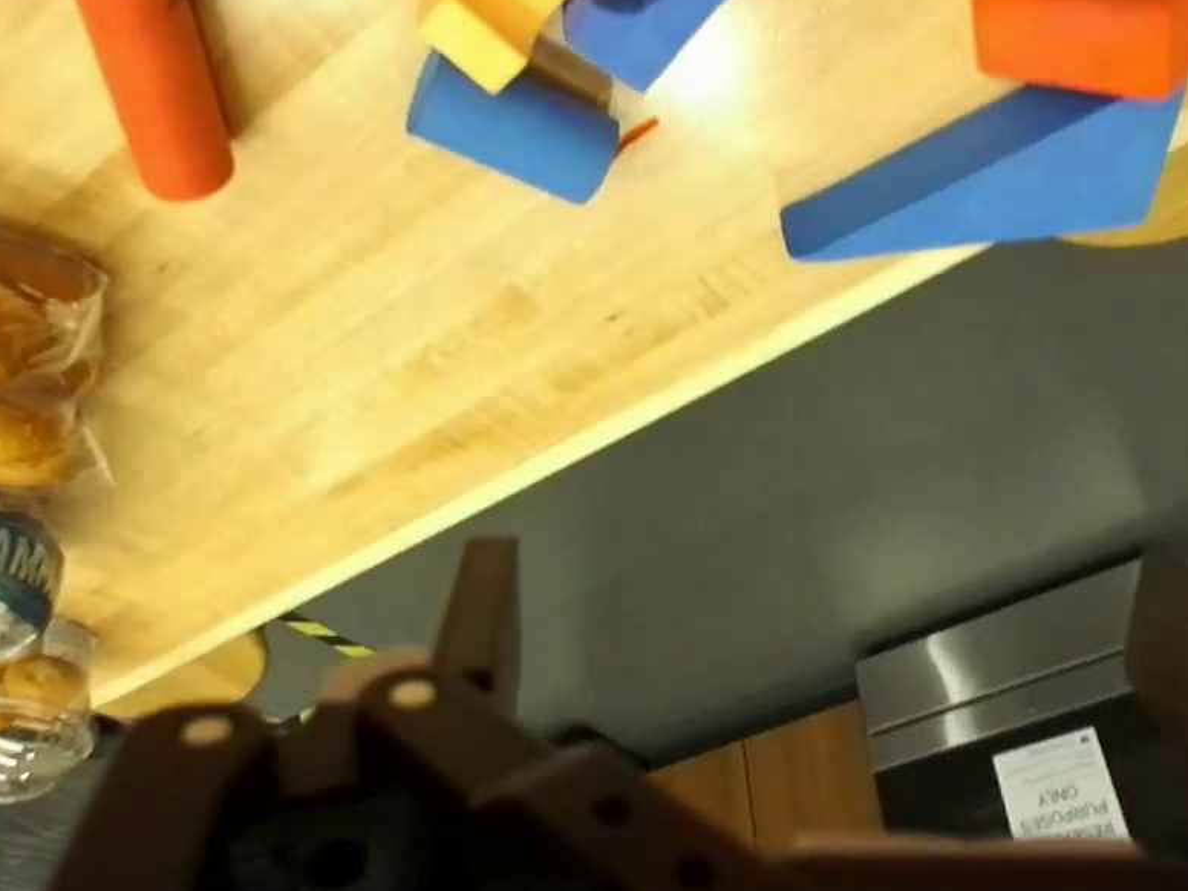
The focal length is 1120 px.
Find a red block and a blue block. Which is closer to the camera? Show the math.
Red block: pixel (1101, 23), depth ≈ 40.0 cm
Blue block: pixel (1040, 169), depth ≈ 44.6 cm
Depths: 40.0 < 44.6
Answer: red block
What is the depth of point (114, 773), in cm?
9.9
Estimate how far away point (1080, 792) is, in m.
2.24
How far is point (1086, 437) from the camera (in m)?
2.12
